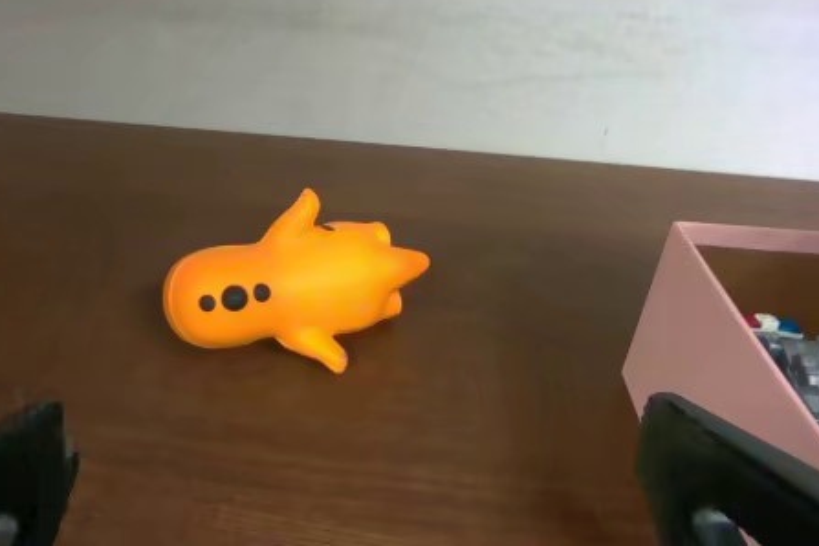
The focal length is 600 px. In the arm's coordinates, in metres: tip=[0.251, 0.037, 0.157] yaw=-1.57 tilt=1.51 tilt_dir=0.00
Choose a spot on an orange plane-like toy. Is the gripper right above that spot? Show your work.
Orange plane-like toy: at (292, 284)
Where the gripper would land: below the picture
Error right in the picture ≈ -0.034 m
Error up in the picture ≈ 0.196 m
Picture right, in the arm's axes = (cos(yaw), sin(yaw)) = (cos(-1.57), sin(-1.57)) = (0.001, -1.000)
Picture up, in the arm's axes = (-sin(yaw), cos(yaw)) = (1.000, 0.001)
Move = error right × picture right + error up × picture up = -0.034 × (0.001, -1.000) + 0.196 × (1.000, 0.001) = (0.196, 0.034) m
Target = tip + move = (0.251, 0.037) + (0.196, 0.034) = (0.447, 0.071) m
Distance to move = √(0.196² + 0.034²) = 0.199 m
Lined up (within 0.02 m)? 0.199 ≥ 0.02, so no
